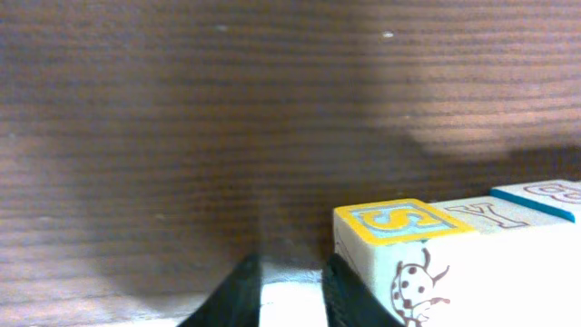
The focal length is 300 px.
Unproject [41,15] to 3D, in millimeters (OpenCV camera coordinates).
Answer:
(-65, -38, 76)

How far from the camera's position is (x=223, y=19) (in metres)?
0.08

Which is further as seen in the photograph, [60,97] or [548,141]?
[548,141]

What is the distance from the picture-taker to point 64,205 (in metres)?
0.08

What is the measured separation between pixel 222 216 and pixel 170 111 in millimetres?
35

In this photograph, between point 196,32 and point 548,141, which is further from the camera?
point 548,141

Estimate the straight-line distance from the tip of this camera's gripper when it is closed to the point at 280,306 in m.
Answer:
0.02

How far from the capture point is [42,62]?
7.7cm

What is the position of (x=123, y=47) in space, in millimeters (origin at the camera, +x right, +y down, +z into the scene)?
(-46, -32, 80)

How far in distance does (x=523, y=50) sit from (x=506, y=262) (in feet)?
0.25

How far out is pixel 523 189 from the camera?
0.10 meters

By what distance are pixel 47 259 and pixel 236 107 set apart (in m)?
0.07

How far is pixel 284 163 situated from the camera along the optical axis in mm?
93

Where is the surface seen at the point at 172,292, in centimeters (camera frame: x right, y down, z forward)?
(-3.8, 4.1, 9.4)

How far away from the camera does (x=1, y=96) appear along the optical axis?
0.253ft

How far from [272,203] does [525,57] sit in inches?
4.00

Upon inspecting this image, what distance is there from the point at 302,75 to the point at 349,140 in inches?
0.99

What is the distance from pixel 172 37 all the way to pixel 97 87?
0.03m

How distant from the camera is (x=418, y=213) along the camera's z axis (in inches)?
3.35

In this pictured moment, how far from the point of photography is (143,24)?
0.08 meters

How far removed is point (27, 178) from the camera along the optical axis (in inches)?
3.20

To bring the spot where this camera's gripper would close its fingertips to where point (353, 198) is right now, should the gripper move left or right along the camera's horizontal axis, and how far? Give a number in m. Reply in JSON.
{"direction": "right", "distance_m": 0.022}

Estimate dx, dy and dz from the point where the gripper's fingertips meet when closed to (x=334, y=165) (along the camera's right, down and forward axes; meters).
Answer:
(0.015, -0.033, 0.001)
